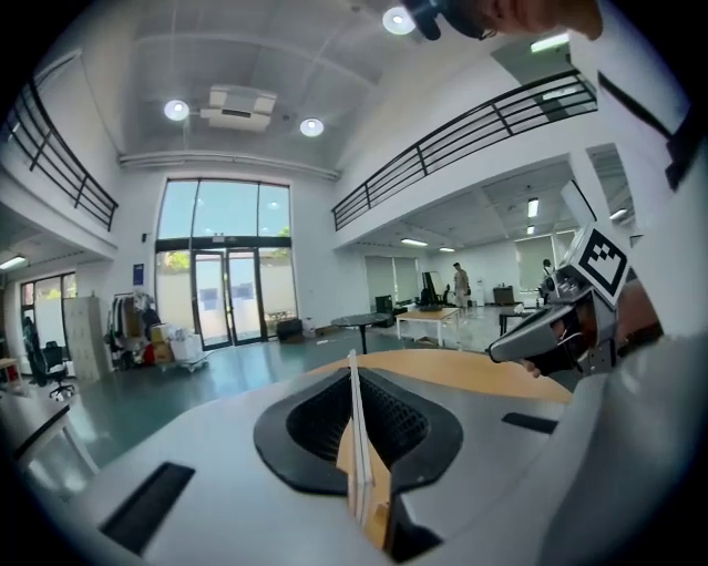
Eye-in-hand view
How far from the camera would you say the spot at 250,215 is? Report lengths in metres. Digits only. 3.7
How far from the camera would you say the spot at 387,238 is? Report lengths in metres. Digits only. 4.9
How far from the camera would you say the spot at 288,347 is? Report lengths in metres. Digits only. 3.2
